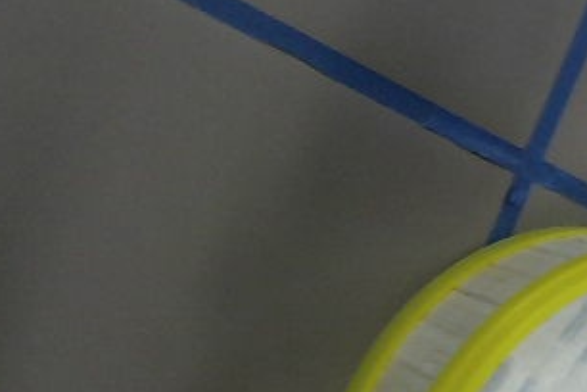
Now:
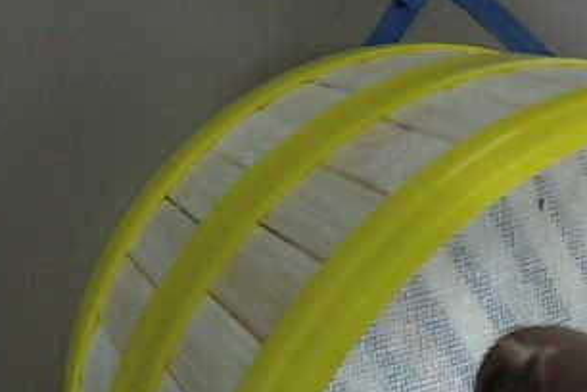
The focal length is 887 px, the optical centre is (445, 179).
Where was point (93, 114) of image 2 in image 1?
[303, 342]
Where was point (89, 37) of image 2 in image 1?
[293, 288]
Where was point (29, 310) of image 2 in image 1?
out of view
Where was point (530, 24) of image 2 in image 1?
out of view
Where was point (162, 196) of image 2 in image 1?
out of view
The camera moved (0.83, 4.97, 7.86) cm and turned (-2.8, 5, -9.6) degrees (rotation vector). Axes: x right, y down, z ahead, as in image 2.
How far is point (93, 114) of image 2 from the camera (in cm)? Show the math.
Match in image 1: (303, 342)
Lens distortion: small
Without the rotation = (303, 342) rotated by (2.8, -5, 9.6) degrees = (202, 268)
Shift in y = 268 - 114 = 154 px
Pixels from centre = 268 - 179 = 89 px
Depth = (focal length * move down - pixels from centre * move ahead) / shift = (887 * 4.97 - 89 * 7.86) / 154 = (4408.39 - 699.54) / 154 = 3708.85 / 154 = 24.1 cm
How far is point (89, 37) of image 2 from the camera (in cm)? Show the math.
Match in image 1: (293, 288)
Lens distortion: small
Without the rotation = (293, 288) rotated by (2.8, -5, 9.6) degrees = (200, 212)
Shift in y = 212 - 37 = 175 px
Pixels from centre = 212 - 179 = 33 px
Depth = (focal length * move down - pixels from centre * move ahead) / shift = (887 * 4.97 - 33 * 7.86) / 175 = (4408.39 - 259.38) / 175 = 4149.01 / 175 = 23.7 cm
